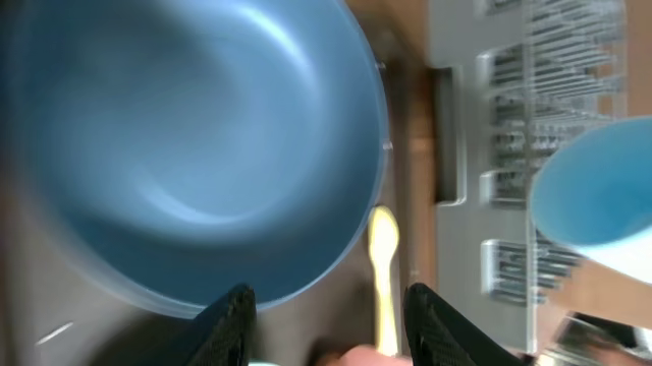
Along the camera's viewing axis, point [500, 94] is 0.320 m out.
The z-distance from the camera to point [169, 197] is 0.192 m.
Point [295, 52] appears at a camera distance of 0.232 m.
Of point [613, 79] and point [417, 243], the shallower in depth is point [417, 243].
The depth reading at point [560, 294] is 0.709 m.
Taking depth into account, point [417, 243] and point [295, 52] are 0.233 m apart.
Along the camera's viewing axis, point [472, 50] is 0.330 m out.
